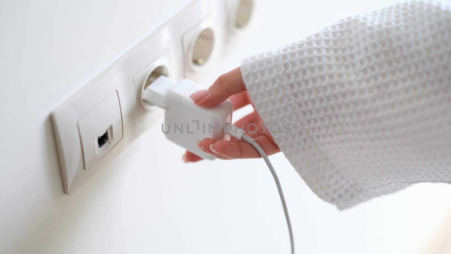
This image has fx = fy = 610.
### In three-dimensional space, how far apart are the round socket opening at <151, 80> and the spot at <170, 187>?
Best guess: 12.7 cm.

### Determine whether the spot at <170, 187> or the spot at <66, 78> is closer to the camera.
The spot at <66, 78>, it seems.

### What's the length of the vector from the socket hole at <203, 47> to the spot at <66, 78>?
Estimated: 19.4 cm.

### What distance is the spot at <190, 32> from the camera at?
The camera is 57.1 cm from the spot at <190, 32>.

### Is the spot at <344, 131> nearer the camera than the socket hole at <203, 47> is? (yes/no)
Yes

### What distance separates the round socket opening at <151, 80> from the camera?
I'd say 56.2 cm.

